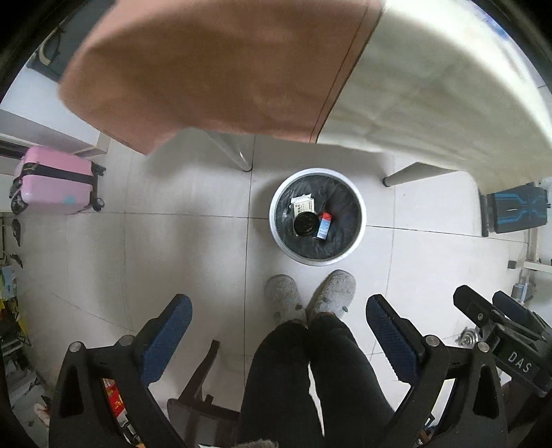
Tell me which of the spot at pixel (267, 171) and the spot at pixel (165, 85) sits nearer to the lens.
(A) the spot at pixel (267, 171)
(B) the spot at pixel (165, 85)
Answer: (B)
What's the depth of the white box located at (303, 204) in this frame?
(A) 129.7 cm
(B) 243.7 cm
(C) 69.0 cm
Answer: (C)
I'd like to know how much farther the spot at pixel (165, 203) is than the spot at pixel (443, 131) from where the camera is.
(A) 36.9 cm
(B) 57.5 cm
(C) 23.7 cm
Answer: (B)
How far does the camera sit from the round black lid located at (305, 224)?
(A) 15.3 cm
(B) 150.0 cm
(C) 32.7 cm
(D) 70.1 cm
Answer: (D)
Need the camera-distance difference: the spot at pixel (431, 324) minus the spot at pixel (425, 97).
(A) 64.1 cm
(B) 111.9 cm
Answer: (A)
Estimate the camera's range to the spot at pixel (209, 253).
(A) 77.9 cm
(B) 281.2 cm
(C) 148.0 cm
Answer: (A)
If I drew a straight line from the spot at pixel (443, 131) to the spot at pixel (431, 324), how long would it be?
(A) 332.6 cm
(B) 55.9 cm
(C) 183.6 cm
(D) 101.3 cm
Answer: (D)
